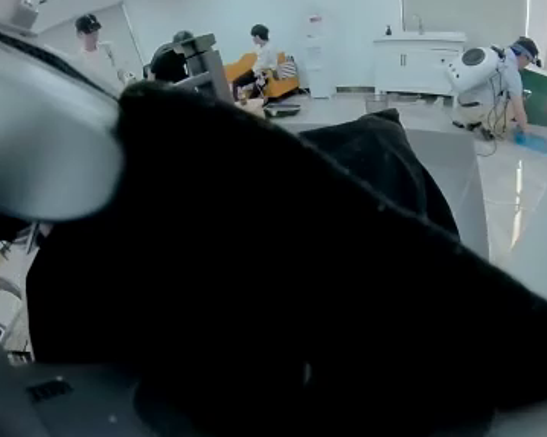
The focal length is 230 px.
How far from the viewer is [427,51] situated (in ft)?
5.646

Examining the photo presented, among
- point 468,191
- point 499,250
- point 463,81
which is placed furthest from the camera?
point 463,81

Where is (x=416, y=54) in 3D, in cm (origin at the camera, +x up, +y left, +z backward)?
(177.5, -146.4, -180.9)

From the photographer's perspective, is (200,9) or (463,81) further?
(200,9)

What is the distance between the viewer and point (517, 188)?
968 millimetres

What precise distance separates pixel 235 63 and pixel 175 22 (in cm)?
167.0

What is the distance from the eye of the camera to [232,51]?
355.7 centimetres

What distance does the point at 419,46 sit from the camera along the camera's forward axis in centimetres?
173.6

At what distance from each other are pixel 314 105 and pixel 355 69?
0.844 metres

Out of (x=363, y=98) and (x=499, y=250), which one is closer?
(x=499, y=250)

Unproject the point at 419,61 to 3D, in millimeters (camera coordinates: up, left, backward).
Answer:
(1705, -1511, -1840)

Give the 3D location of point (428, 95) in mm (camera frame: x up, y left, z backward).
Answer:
(1455, -1764, -2080)

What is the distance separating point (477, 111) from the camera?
1.317 m

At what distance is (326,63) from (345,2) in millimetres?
870

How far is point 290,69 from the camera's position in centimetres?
310.9

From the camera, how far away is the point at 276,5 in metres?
2.640

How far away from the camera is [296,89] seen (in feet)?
11.179

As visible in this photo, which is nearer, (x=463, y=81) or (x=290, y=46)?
(x=463, y=81)

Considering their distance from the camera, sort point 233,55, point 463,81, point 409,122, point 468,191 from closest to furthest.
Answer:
point 468,191
point 463,81
point 409,122
point 233,55

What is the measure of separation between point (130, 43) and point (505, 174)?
5.653 meters

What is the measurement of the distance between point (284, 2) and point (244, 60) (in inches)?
45.86

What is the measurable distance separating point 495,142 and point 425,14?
1872mm

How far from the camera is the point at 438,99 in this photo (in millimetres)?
1984
